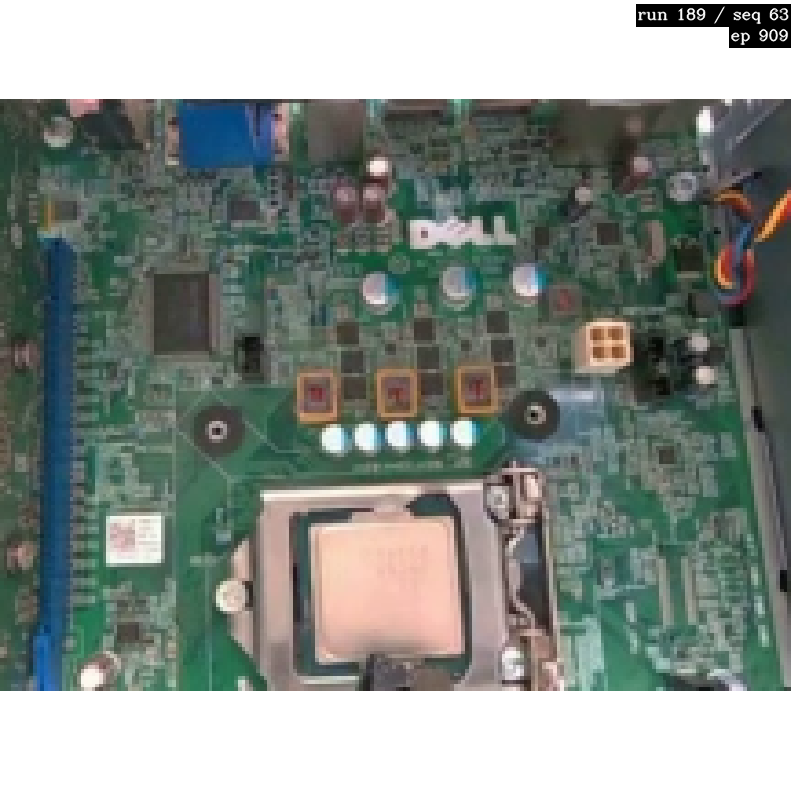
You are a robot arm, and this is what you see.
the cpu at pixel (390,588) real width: 3.2 centimetres
